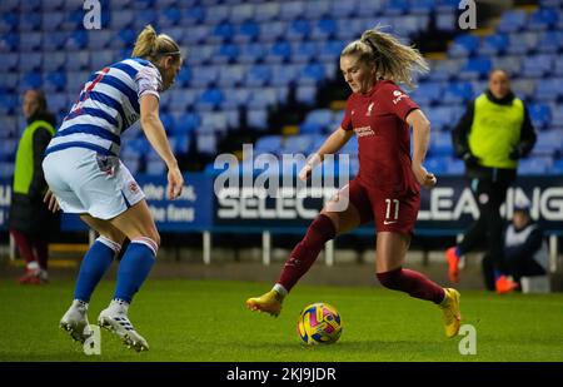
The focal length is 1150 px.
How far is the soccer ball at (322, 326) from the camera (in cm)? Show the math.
Edge pixels: (297, 323), (342, 323)
Actual size ≈ 26.8 cm
Apparent size = 342 − 297 = 45 px
Depth = focal length × actual size ÷ apparent size = 1150 × 26.8 ÷ 45 = 684.9 cm
